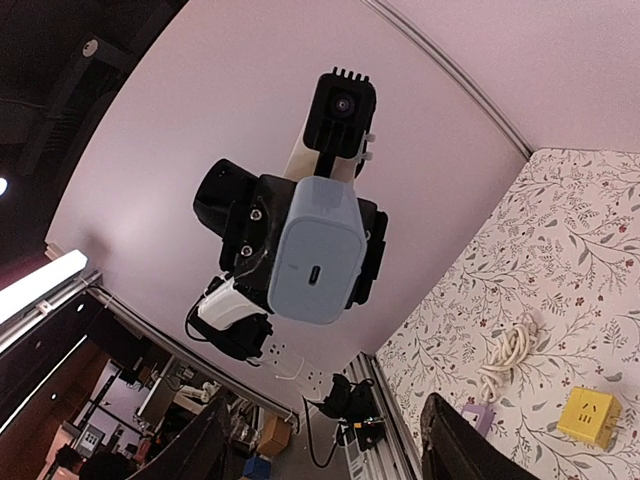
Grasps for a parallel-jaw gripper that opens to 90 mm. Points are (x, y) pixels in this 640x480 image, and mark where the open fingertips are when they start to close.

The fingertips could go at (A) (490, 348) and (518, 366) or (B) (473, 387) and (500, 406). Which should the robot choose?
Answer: A

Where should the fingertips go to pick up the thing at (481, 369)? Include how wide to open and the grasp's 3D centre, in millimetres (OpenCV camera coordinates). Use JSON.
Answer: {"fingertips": [[491, 346], [518, 367]], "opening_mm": 78, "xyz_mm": [293, 189, 472]}

